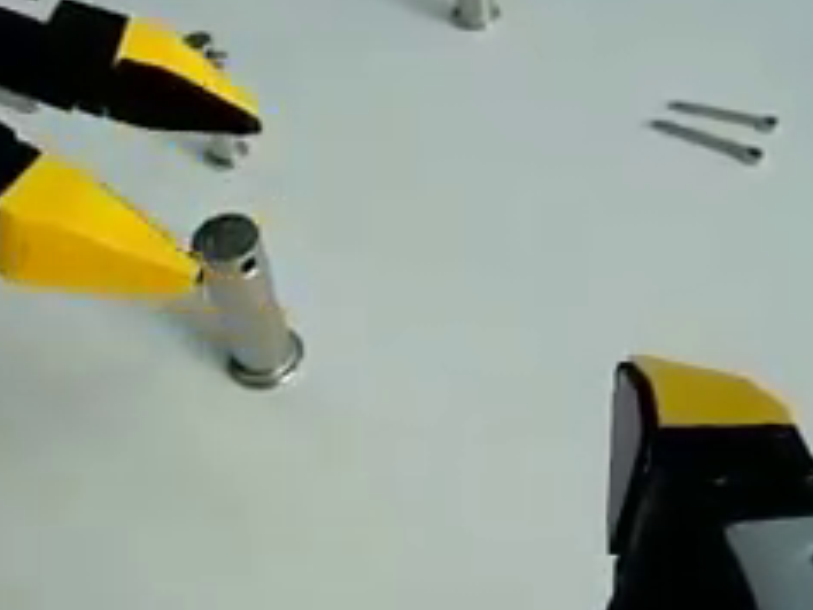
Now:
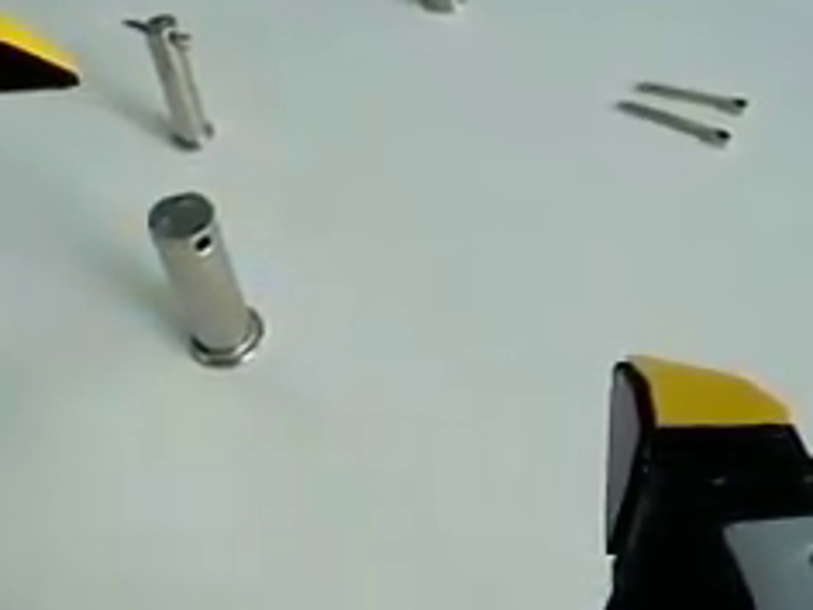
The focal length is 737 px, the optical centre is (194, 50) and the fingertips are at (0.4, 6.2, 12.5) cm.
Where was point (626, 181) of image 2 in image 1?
[655, 202]
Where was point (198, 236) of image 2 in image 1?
[243, 258]
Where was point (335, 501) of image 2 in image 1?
[371, 521]
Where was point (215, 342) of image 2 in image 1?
[254, 363]
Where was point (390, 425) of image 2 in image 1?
[426, 444]
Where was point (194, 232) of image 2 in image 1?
[240, 254]
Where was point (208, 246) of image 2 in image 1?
[253, 268]
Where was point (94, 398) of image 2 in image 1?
[130, 418]
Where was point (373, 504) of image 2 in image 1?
[408, 524]
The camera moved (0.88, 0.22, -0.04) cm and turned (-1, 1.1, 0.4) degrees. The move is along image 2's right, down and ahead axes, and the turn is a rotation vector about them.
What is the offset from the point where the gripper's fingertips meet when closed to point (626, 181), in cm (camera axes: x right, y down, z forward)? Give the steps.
Same point in image 1: (655, 202)
Lens distortion: too large to triangulate
Depth ≈ 24.3 cm
Right of the camera ≈ 16.5 cm
Down from the camera ≈ 5.0 cm
Offset = (right, down, depth) - fingertips = (16.5, 5.0, 24.3) - (0.4, 6.2, 12.5) = (16.1, -1.2, 11.8) cm
Between the fingers? no
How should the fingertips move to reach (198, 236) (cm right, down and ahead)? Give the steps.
Same point in image 1: (243, 258)
Lens distortion: small
Corrected for the turn = (243, 258) rotated by (1, -1.1, -0.4) degrees = (230, 244)
Parallax in x = 230 - 198 = 32 px
Pixels from centre = 230 - 194 = 36 px
Depth = (focal length × move right - pixels from centre × move ahead) / parallax = (737 × 0.88 - 36 × (-0.04)) / 32 = (648.56 - (-1.44)) / 32 = 650 / 32 = 20.3 cm
Right of the camera = (x - centre x) × depth / focal length = (198 - 194) × 20.3 / 737 = 0.1 cm
Down from the camera = (y - centre y) × depth / focal length = (236 - 50) × 20.3 / 737 = 5.1 cm
Offset = (right, down, depth) - fingertips = (0.1, 5.1, 20.3) - (0.4, 6.2, 12.5) = (-0.3, -1.1, 7.8) cm
Between the fingers? no
